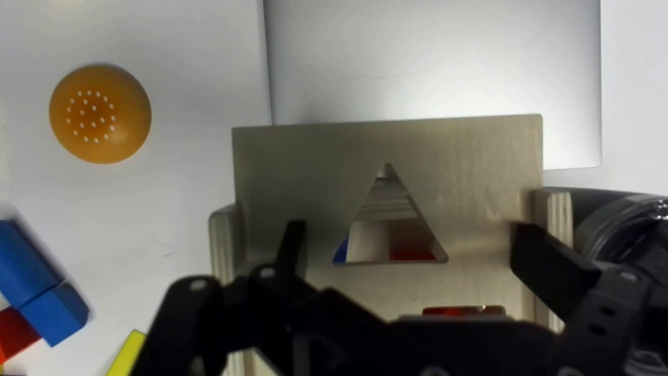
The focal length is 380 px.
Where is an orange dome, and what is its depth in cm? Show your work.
Location: (98, 106)
Opposite edges: (100, 65), (100, 163)
Size in pixels = 163 - 65 = 98 px
Physical size ~ 6.8 cm
Distance from the camera = focal length * physical size / size in pixels = 380 * 6.8 / 98 = 26.4 cm
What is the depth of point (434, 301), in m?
0.156
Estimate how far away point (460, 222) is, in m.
0.155
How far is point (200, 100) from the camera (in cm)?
27.6
